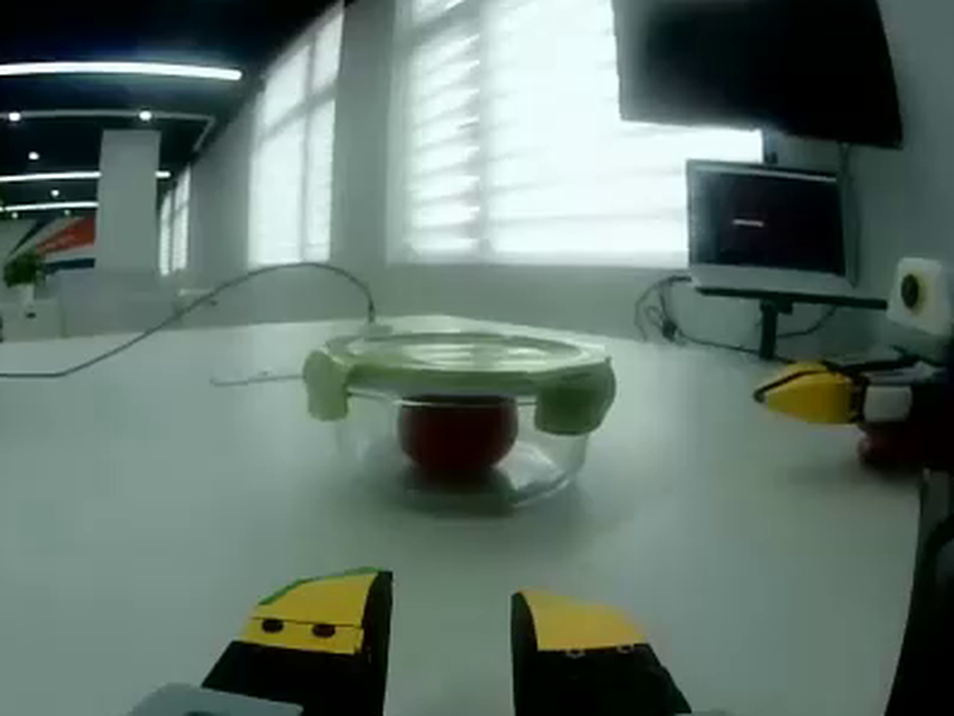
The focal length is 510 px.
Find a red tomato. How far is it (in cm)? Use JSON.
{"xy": [458, 437], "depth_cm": 27.9}
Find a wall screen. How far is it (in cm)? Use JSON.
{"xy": [755, 47], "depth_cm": 74.6}
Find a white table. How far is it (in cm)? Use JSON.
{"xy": [104, 531], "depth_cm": 19.1}
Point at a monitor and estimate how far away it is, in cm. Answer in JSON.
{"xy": [767, 227], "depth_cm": 87.2}
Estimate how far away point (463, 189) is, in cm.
204.7
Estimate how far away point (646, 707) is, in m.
0.061
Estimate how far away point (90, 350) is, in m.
0.720
